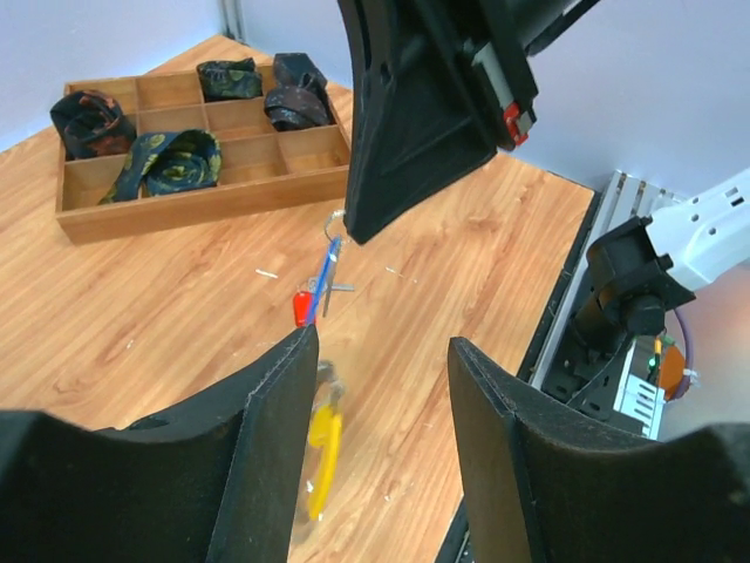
the on-screen vertical direction for getting the compartmented wooden tray at 287,181 to the red tag at 298,302 is down
From the camera's view, the hand is located, with respect to the red tag at 298,302, on the right.
Relative to the compartmented wooden tray at 287,181, the gripper is on the right.
